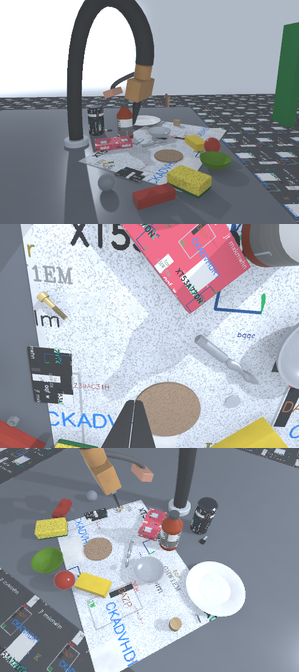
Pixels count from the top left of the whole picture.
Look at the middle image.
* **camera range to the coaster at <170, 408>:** 241 millimeters
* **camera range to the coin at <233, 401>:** 240 millimeters
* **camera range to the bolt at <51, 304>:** 185 millimeters
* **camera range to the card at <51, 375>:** 223 millimeters
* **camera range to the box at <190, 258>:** 158 millimeters
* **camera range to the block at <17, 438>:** 250 millimeters
